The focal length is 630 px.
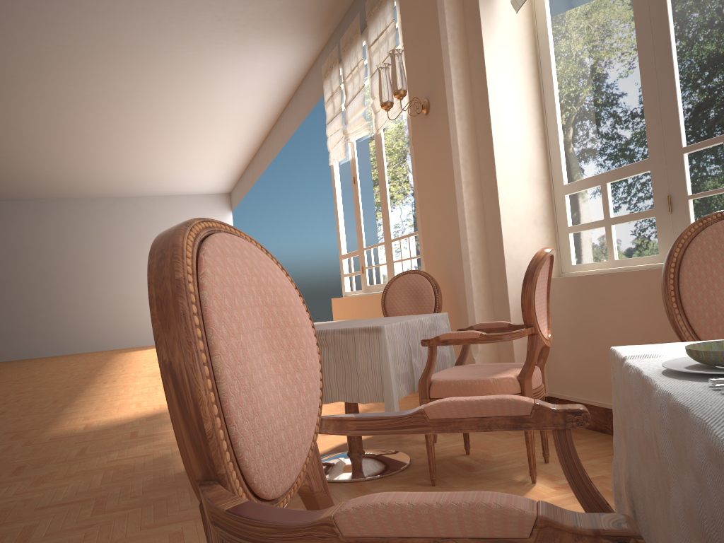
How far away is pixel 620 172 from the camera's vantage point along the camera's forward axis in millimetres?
3101

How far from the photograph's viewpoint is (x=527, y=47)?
143 inches

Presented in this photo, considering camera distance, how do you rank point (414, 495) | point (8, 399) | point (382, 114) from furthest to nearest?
point (8, 399) → point (382, 114) → point (414, 495)

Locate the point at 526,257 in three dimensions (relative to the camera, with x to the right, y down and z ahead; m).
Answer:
(0.93, -0.12, 3.56)

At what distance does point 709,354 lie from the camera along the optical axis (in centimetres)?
70

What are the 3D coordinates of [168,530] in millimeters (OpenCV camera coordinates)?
(-720, 937, 2335)

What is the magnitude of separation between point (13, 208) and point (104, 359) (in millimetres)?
5869

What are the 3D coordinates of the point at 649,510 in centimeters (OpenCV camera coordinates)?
(36, 29, 79)

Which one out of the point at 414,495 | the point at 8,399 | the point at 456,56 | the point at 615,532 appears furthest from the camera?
the point at 8,399

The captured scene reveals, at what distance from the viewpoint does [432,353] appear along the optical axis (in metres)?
2.55

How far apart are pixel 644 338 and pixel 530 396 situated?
0.74 m

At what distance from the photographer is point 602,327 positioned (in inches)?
122

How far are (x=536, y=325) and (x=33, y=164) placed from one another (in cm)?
1255

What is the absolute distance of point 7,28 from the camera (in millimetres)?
6705

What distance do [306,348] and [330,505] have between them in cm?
25

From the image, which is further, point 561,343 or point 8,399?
point 8,399

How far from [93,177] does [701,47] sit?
45.1 feet

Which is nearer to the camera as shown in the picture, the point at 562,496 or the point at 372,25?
the point at 562,496

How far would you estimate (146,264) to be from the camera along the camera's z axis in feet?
55.0

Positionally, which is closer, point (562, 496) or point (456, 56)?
point (562, 496)

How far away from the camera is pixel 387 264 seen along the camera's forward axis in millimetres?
6208

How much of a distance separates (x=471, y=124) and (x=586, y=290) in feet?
3.95

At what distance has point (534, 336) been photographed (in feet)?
8.10
